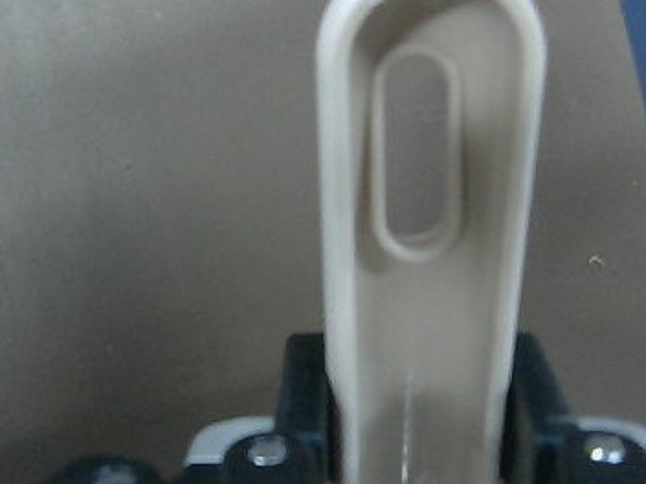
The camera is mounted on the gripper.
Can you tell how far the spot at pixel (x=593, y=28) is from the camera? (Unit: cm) 21.2
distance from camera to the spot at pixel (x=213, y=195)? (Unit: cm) 21.7
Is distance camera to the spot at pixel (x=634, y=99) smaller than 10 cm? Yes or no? No.
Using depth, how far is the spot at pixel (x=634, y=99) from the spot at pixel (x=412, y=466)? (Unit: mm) 115
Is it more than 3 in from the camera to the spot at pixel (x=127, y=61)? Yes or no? Yes.
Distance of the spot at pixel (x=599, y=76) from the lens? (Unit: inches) 8.4
